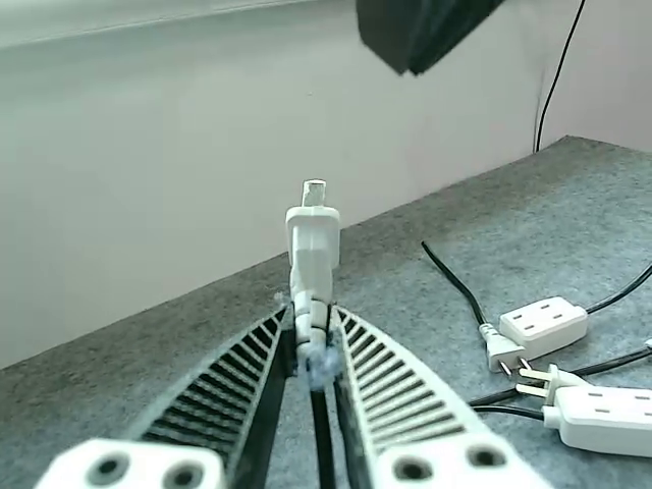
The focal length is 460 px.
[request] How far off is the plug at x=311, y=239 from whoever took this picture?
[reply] Roughly 4.6 inches
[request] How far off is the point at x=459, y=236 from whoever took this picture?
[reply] Roughly 18.5 inches
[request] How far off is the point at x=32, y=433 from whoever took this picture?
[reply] Roughly 12.5 inches
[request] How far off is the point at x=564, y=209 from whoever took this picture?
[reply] Roughly 19.1 inches
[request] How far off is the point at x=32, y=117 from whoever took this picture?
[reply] Roughly 13.6 inches
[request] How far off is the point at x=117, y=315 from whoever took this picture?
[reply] Roughly 17.0 inches
